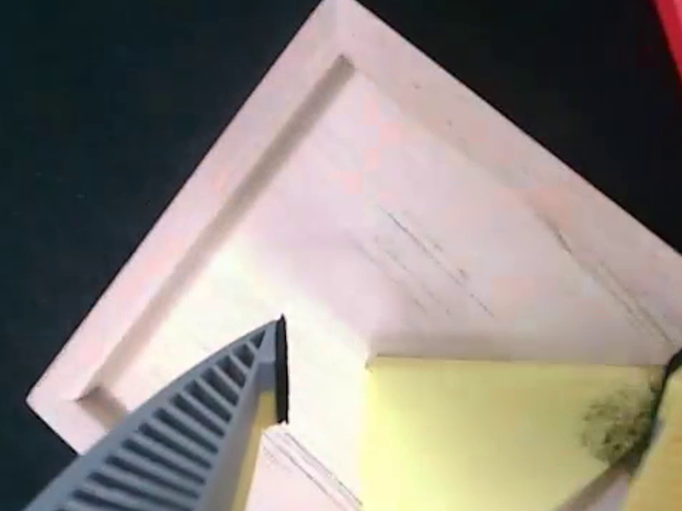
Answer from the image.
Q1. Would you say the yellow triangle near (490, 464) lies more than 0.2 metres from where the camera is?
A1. No.

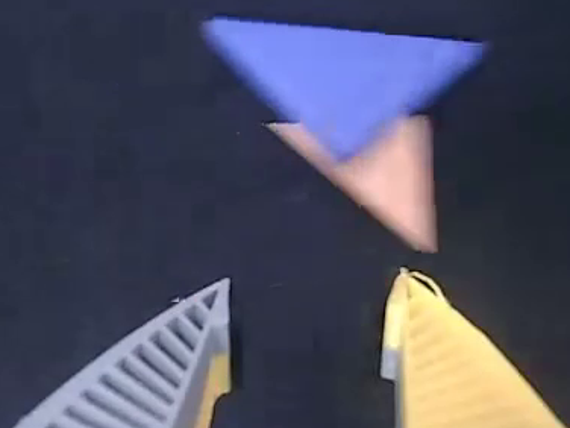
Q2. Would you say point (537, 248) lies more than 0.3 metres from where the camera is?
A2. No.

